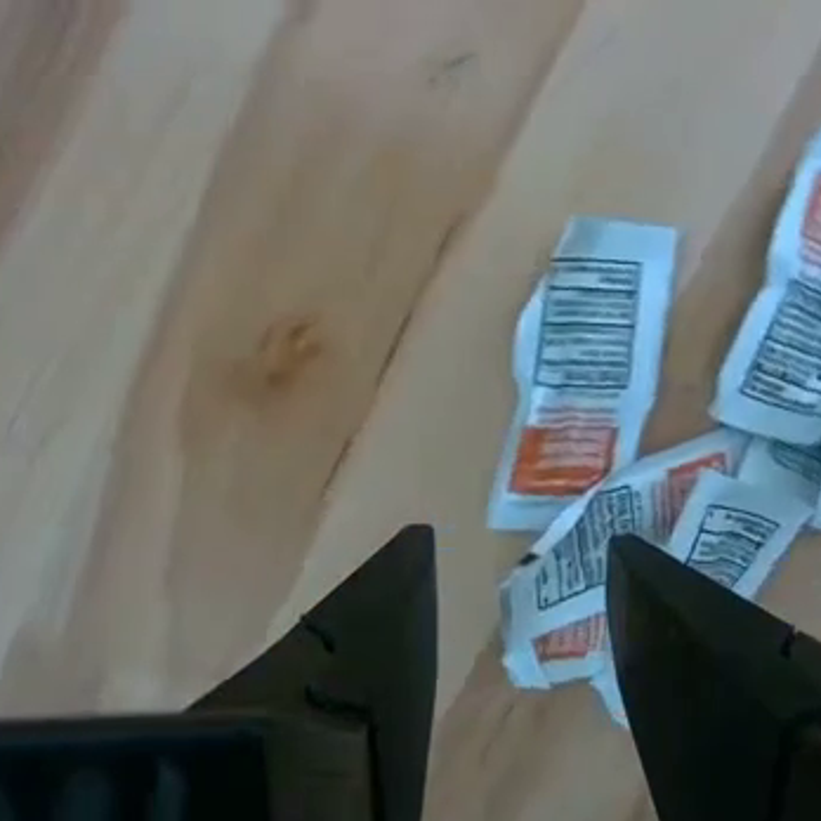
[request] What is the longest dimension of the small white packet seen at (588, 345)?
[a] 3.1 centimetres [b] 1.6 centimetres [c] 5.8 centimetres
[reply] c
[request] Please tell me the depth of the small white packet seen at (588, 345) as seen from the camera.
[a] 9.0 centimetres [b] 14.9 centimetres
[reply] b
